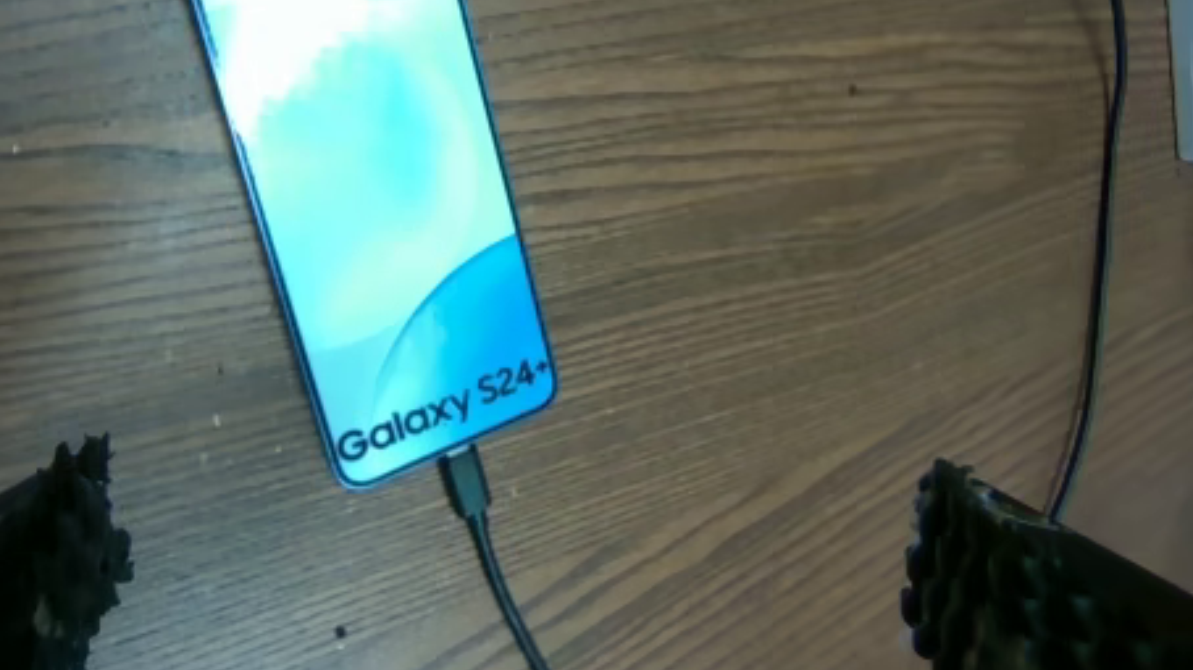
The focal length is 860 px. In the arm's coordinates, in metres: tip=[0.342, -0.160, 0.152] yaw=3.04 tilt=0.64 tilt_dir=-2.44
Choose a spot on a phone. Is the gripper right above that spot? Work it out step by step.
Phone: pixel (329, 11)
Spot straight below the gripper: (252, 321)
Error right in the picture: about 0.018 m
Error up in the picture: about 0.087 m
Picture right, in the arm's axes = (cos(yaw), sin(yaw)) = (cos(3.04), sin(3.04)) = (-0.995, 0.101)
Picture up, in the arm's axes = (-sin(yaw), cos(yaw)) = (-0.101, -0.995)
Move = error right * picture right + error up * picture up = 0.018 * (-0.995, 0.101) + 0.087 * (-0.101, -0.995) = (-0.027, -0.085) m
Goal = tip + move = (0.342, -0.160) + (-0.027, -0.085) = (0.315, -0.245) m
Length of the move = sqrt((-0.027)^2 + (-0.085)^2) = 0.089 m
Lined up (within 0.02 m)? 0.089 >= 0.02, so no
